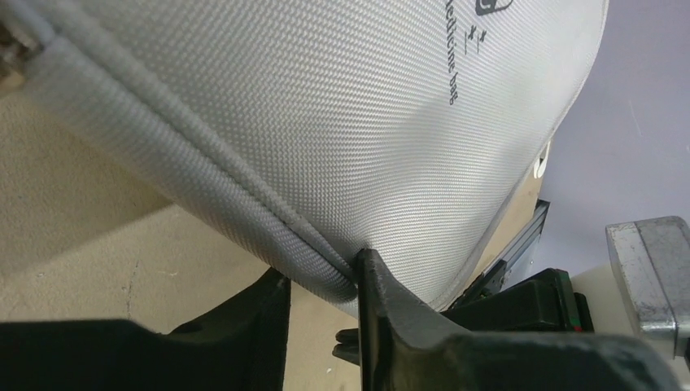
**Question:** Report the depth value at the spot at [366, 165]. I need it in centimetres. Answer in JSON.
**Answer:** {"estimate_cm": 12.3}

**Question:** Camera distance of the spot at [663, 322], in centimetres? Answer in JSON.
**Answer:** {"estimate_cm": 11.1}

**Question:** dist the spot at [637, 241] to the spot at [267, 97], in centimetres? Answer in JSON.
**Answer:** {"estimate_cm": 13.7}

